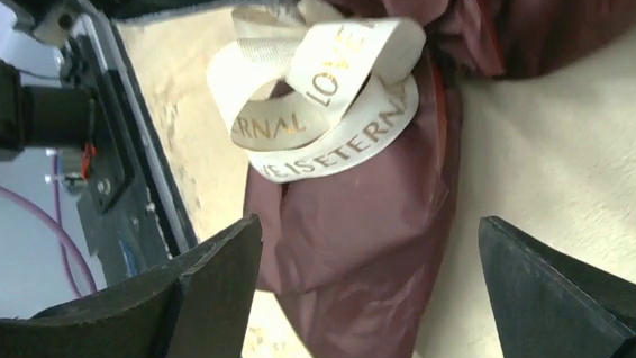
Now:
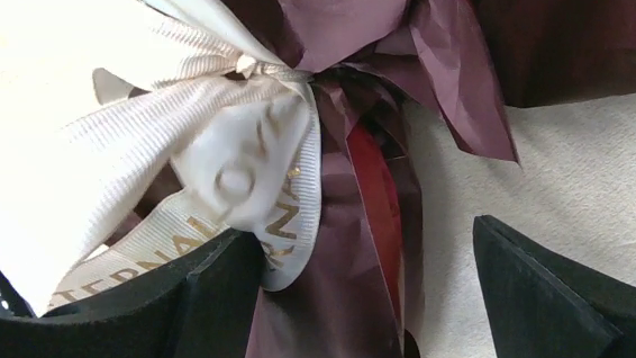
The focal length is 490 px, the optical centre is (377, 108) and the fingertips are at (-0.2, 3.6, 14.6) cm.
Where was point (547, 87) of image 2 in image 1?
[550, 57]
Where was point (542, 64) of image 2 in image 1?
[547, 45]
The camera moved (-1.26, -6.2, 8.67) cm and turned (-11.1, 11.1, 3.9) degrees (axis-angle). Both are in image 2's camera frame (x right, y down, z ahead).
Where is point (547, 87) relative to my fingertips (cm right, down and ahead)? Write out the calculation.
In image 1: (550, 57)
Lens distortion: small
Corrected for the turn = (550, 57) rotated by (11.1, -11.1, -3.9) degrees = (447, -46)
Parallax in y = -46 − 87 = -133 px
Pixels from centre = -46 − 108 = -154 px
Depth = (focal length × move down − pixels from centre × move ahead) / parallax = (490 × (-6.2) − (-154) × 8.67) / (-133) = (-3038 − (-1335.18)) / (-133) = -1702.82 / (-133) = 12.8 cm
Right of the camera = (x − centre x) × depth / focal length = (547 − 377) × 12.8 / 490 = 4.4 cm
Down from the camera = (y − centre y) × depth / focal length = (87 − 108) × 12.8 / 490 = -0.5 cm
Offset = (right, down, depth) − fingertips = (4.4, -0.5, 12.8) − (-0.2, 3.6, 14.6) = (4.6, -4.1, -1.8) cm
Between the fingers? no
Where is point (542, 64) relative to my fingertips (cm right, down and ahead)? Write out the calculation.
In image 1: (547, 45)
Lens distortion: small
Corrected for the turn = (547, 45) rotated by (11.1, -11.1, -3.9) degrees = (443, -59)
Parallax in y = -59 − 64 = -123 px
Pixels from centre = -59 − 108 = -167 px
Depth = (focal length × move down − pixels from centre × move ahead) / parallax = (490 × (-6.2) − (-167) × 8.67) / (-123) = (-3038 − (-1447.89)) / (-123) = -1590.11 / (-123) = 12.9 cm
Right of the camera = (x − centre x) × depth / focal length = (542 − 377) × 12.9 / 490 = 4.3 cm
Down from the camera = (y − centre y) × depth / focal length = (64 − 108) × 12.9 / 490 = -1.2 cm
Offset = (right, down, depth) − fingertips = (4.3, -1.2, 12.9) − (-0.2, 3.6, 14.6) = (4.5, -4.8, -1.7) cm
Between the fingers? no
